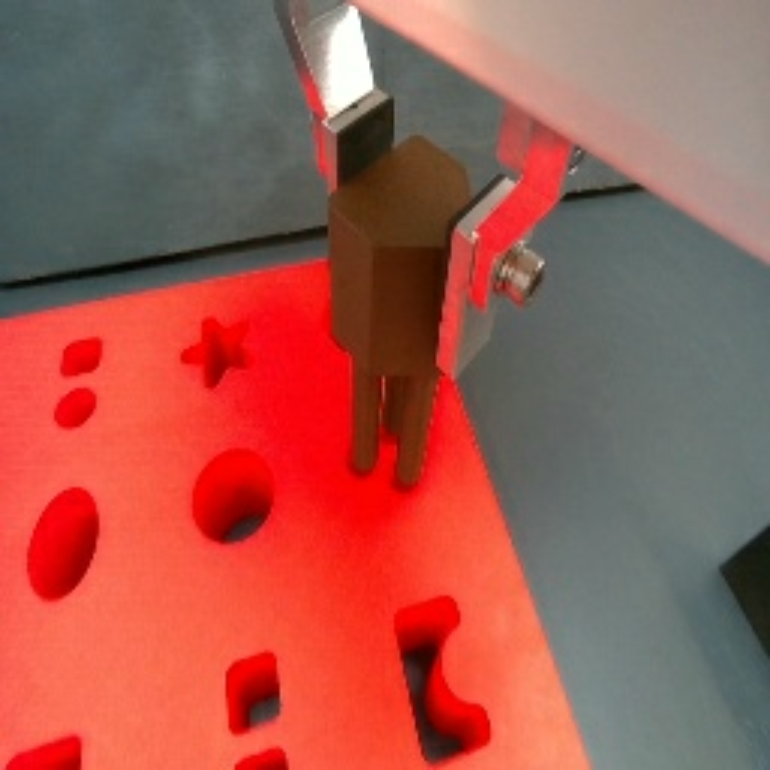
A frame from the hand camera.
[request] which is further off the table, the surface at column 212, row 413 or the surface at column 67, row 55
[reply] The surface at column 67, row 55.
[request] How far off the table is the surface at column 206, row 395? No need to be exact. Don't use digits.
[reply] Five centimetres.
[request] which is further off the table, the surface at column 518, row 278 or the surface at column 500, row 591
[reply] The surface at column 518, row 278.
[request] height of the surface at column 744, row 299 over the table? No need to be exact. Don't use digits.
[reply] Zero centimetres.
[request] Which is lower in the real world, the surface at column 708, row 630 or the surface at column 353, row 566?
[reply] The surface at column 708, row 630.
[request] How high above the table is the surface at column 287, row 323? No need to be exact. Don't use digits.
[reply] Five centimetres.
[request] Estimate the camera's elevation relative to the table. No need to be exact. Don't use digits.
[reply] Twenty-three centimetres.
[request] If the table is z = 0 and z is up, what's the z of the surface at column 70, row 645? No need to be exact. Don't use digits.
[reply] Five centimetres.
